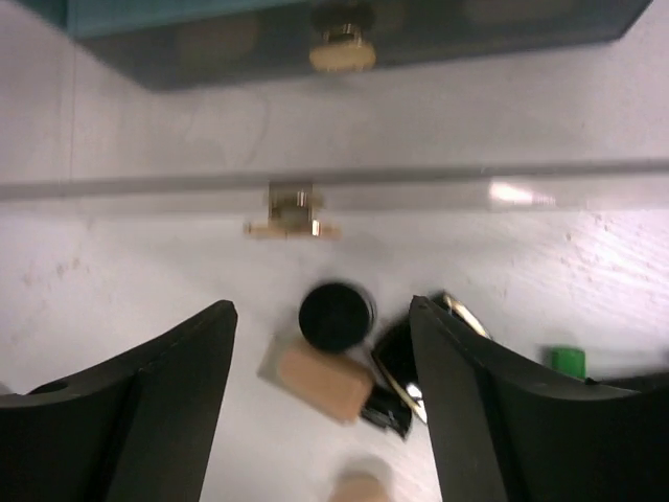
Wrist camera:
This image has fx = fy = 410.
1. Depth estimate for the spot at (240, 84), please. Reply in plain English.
I'd say 31.2 cm.
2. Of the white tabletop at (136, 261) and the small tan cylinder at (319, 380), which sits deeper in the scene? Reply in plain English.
The white tabletop, by depth.
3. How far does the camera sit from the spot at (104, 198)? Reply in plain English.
Roughly 33.6 cm from the viewpoint.
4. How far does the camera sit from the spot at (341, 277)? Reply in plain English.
Approximately 28.5 cm.
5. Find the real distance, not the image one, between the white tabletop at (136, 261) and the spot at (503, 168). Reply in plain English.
Straight line: 27.9 cm.
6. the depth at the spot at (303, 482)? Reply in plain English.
Roughly 28.3 cm.
